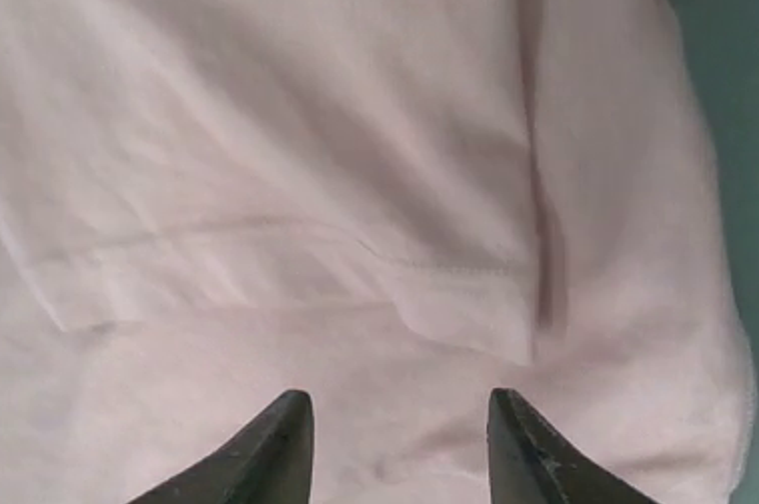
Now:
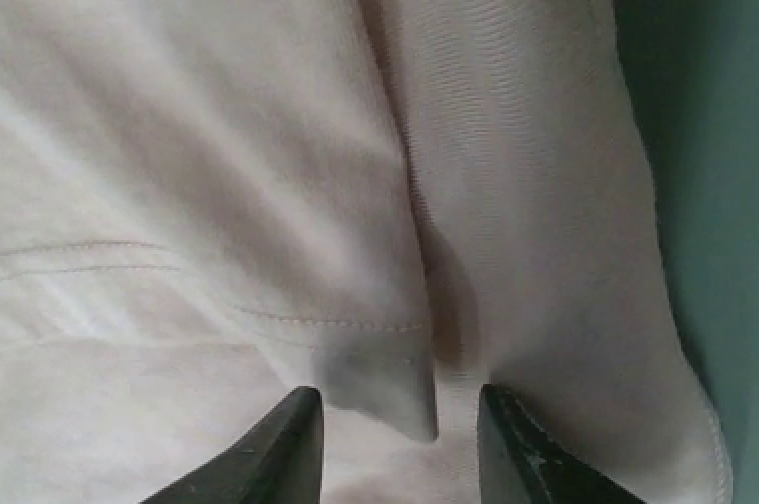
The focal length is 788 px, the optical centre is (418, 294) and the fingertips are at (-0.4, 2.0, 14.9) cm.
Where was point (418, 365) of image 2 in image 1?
[529, 301]
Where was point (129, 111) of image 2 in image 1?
[317, 108]
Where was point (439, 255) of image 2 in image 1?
[549, 217]
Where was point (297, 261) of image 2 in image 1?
[441, 222]
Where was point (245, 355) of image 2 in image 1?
[366, 313]
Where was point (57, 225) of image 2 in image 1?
[228, 206]
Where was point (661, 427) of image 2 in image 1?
[707, 351]
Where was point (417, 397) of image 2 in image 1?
[527, 326]
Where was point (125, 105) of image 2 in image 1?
[314, 104]
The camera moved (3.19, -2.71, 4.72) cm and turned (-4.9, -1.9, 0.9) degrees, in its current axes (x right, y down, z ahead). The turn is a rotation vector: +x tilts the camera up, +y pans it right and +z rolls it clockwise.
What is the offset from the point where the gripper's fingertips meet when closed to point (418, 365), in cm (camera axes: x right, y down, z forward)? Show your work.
Match in image 1: (529, 301)
Lens distortion: small
Without the rotation = (529, 301) rotated by (4.9, 1.9, -0.9) degrees = (556, 231)
Shift in x = 556 - 418 = 138 px
Pixels from centre = 556 - 418 = 138 px
Depth = (focal length * move right - pixels from centre * move ahead) / shift = (788 * 3.19 - 138 * 4.72) / 138 = (2513.72 - 651.36) / 138 = 1862.36 / 138 = 13.5 cm
Right of the camera = (x - centre x) * depth / focal length = (418 - 418) * 13.5 / 788 = 0.0 cm
Down from the camera = (y - centre y) * depth / focal length = (365 - 294) * 13.5 / 788 = 1.2 cm
Offset = (right, down, depth) - fingertips = (0.0, 1.2, 13.5) - (-0.4, 2.0, 14.9) = (0.4, -0.8, -1.4) cm
Between the fingers? maybe
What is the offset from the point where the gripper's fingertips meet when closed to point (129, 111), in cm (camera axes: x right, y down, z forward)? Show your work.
Match in image 1: (317, 108)
Lens distortion: small
Without the rotation = (317, 108) rotated by (4.9, 1.9, -0.9) degrees = (338, 38)
Shift in x = 338 - 129 = 209 px
Pixels from centre = 338 - 418 = -80 px
Depth = (focal length * move right - pixels from centre * move ahead) / shift = (788 * 3.19 - (-80) * 4.72) / 209 = (2513.72 - (-377.6)) / 209 = 2891.32 / 209 = 13.8 cm
Right of the camera = (x - centre x) * depth / focal length = (129 - 418) * 13.8 / 788 = -5.1 cm
Down from the camera = (y - centre y) * depth / focal length = (111 - 294) * 13.8 / 788 = -3.2 cm
Offset = (right, down, depth) - fingertips = (-5.1, -3.2, 13.8) - (-0.4, 2.0, 14.9) = (-4.7, -5.2, -1.1) cm
Between the fingers? no
